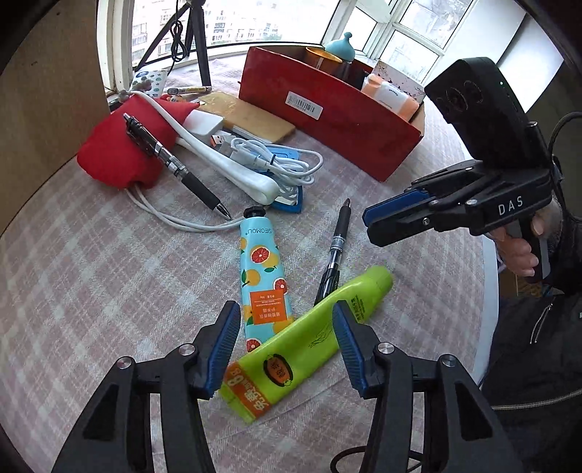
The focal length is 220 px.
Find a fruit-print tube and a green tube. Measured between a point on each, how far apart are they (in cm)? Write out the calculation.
Fruit-print tube: at (267, 314), depth ≈ 14.6 cm
Green tube: at (267, 373), depth ≈ 12.0 cm
Gap across the image ≈ 3.1 cm
Depth gap = 14.6 - 12.0 = 2.6 cm
Total distance = sqrt(gap across the image^2 + depth gap^2) = sqrt(3.1^2 + 2.6^2) = 4.0 cm
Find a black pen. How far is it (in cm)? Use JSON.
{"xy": [140, 135], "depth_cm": 14.4}
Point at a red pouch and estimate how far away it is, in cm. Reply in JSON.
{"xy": [108, 156], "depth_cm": 13.9}
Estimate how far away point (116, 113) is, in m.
0.147
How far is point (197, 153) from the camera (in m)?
0.177
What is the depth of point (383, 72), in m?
0.318
